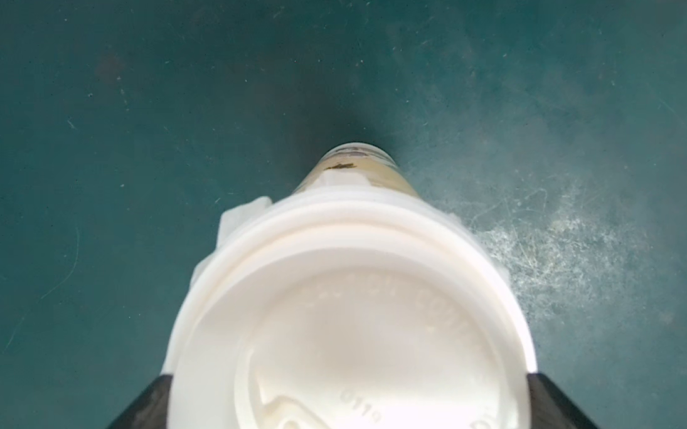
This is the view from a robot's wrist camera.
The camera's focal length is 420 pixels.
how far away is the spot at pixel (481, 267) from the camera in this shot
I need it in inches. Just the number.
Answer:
3.6
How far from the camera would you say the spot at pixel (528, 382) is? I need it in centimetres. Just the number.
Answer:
9.4
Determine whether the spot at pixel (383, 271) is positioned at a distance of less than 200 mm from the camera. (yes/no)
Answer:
Yes.
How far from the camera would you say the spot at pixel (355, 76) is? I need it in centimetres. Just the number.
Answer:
24.4
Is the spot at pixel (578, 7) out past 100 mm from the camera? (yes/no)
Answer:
Yes.
